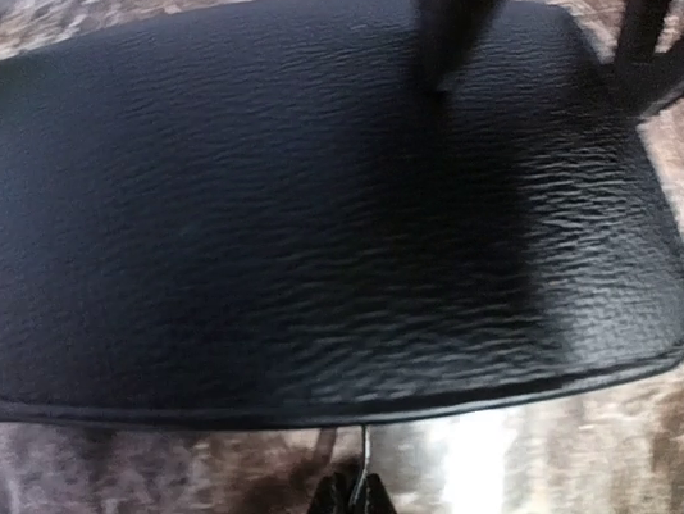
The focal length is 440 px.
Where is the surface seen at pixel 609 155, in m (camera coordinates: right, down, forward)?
(0.058, -0.022, 0.081)

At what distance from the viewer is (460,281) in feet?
0.23

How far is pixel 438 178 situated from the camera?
0.259 ft

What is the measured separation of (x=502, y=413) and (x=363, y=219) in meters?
0.06

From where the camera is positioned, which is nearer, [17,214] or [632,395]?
[17,214]

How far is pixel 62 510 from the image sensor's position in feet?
0.30

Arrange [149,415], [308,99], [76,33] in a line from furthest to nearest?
1. [76,33]
2. [308,99]
3. [149,415]

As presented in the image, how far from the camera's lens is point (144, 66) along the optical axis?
0.294 feet

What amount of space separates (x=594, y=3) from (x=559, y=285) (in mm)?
134

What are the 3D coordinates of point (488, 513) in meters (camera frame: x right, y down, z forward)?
(0.038, 0.066, 0.096)

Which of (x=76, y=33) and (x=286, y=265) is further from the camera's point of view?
(x=76, y=33)

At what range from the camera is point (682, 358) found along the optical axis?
6.6 centimetres

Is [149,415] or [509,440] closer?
[149,415]

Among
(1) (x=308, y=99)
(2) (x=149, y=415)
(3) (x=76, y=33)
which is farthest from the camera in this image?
(3) (x=76, y=33)

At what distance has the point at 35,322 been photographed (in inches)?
2.66

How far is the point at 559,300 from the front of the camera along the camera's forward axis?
70 millimetres

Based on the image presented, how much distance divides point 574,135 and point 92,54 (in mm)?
116

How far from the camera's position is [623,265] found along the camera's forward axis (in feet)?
0.23

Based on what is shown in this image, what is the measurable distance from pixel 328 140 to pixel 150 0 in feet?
0.34

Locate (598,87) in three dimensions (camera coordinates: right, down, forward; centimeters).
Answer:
(6.3, -4.1, 8.9)

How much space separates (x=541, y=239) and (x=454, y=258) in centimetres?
1.7

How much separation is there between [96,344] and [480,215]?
2.82 inches

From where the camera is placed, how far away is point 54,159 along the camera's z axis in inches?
3.12
